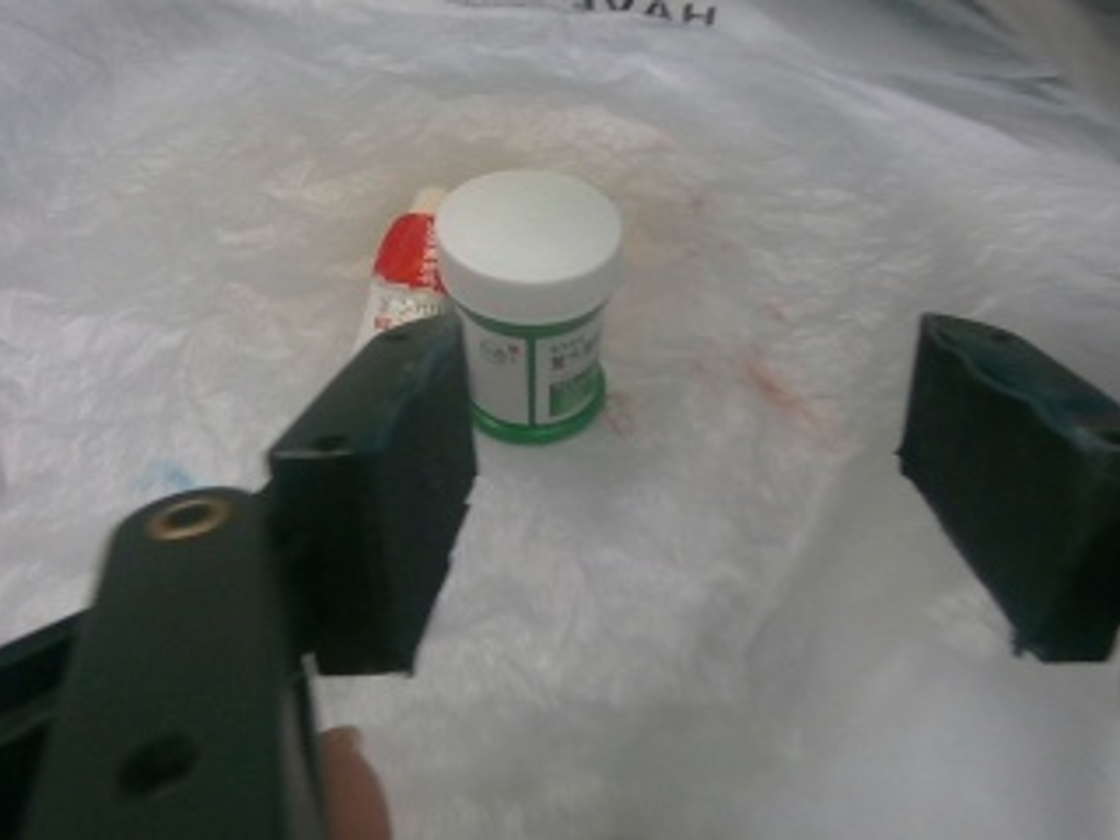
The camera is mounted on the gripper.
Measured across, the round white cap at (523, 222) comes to 37 mm.
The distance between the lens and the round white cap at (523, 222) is 164 mm.
